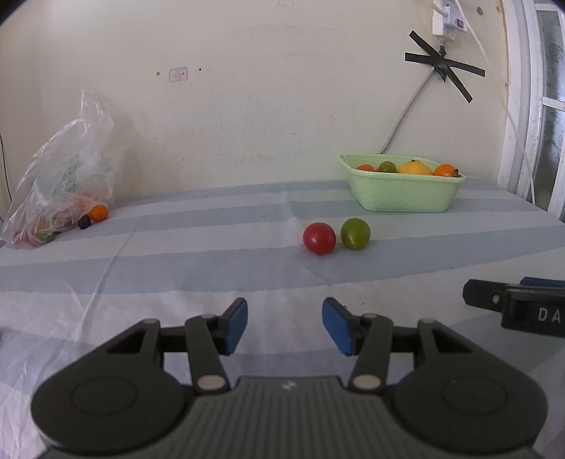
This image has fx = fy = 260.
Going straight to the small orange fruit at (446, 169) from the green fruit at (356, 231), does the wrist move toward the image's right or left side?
right
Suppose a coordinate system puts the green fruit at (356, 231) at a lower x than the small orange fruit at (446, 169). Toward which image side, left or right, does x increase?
right
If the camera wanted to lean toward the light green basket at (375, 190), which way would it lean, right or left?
right
